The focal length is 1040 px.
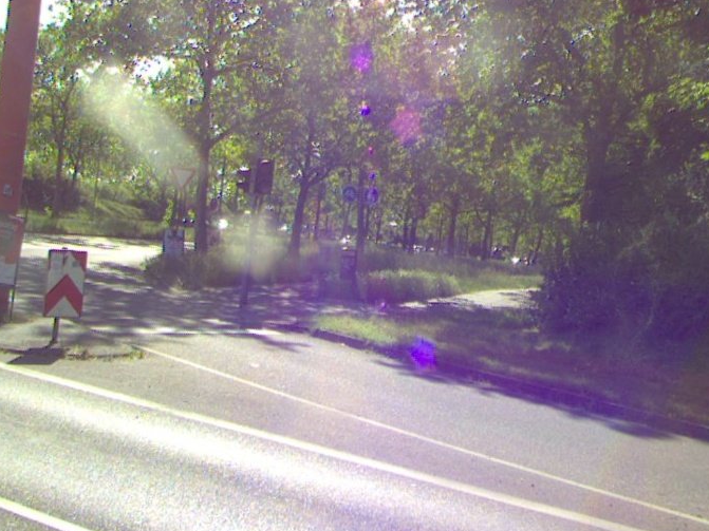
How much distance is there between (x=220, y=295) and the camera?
977 inches

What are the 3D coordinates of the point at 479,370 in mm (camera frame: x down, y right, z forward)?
(1383, 1725, 14392)

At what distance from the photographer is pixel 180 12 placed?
35.4 metres

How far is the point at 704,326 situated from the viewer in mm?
15557

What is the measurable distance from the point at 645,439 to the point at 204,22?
86.5 feet

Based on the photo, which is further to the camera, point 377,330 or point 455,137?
point 455,137

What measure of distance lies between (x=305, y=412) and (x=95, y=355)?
2.89 meters

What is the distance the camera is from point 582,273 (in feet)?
60.6

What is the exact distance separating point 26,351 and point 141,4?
89.0ft

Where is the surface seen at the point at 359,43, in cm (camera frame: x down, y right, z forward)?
(-706, 18, 3437)

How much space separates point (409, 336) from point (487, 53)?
18391 millimetres

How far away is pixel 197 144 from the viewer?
117 ft

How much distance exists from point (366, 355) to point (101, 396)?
7063 mm

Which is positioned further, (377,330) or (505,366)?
(377,330)

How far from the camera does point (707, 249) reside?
15.4 metres

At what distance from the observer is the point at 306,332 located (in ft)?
59.0

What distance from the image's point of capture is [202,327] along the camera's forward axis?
1687 cm

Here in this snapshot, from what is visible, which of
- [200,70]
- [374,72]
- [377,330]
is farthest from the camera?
[200,70]

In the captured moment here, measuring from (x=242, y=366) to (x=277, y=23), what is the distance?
22374 millimetres

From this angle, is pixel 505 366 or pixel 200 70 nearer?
pixel 505 366

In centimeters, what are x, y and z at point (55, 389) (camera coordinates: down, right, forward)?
(105, -263, 927)

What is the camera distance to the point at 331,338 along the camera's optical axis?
56.7 ft

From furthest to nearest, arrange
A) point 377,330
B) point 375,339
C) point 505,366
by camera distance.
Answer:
point 377,330
point 375,339
point 505,366
